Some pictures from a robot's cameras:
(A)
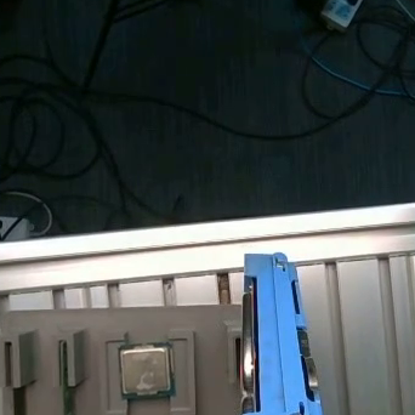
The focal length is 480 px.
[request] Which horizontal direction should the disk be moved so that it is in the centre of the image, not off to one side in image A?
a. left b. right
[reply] a
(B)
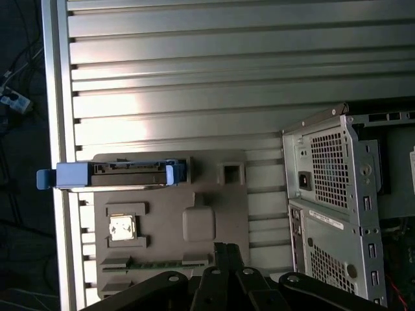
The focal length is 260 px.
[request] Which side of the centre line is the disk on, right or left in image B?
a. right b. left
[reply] b
